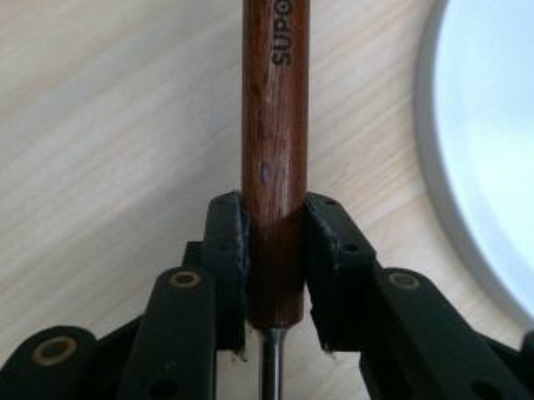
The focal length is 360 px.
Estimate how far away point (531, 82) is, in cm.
12.9
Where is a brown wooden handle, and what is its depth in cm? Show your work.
Position in the image: (274, 159)
Endpoints: (242, 164), (306, 164)
Size in the image = 306 − 242 = 64 px
True size ≈ 1.6 cm
Distance from the camera = focal length × true size / size in the image = 360 × 1.6 / 64 = 9.0 cm
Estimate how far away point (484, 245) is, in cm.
12.4
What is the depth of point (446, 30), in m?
0.129
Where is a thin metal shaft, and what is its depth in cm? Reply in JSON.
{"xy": [271, 369], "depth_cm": 9.0}
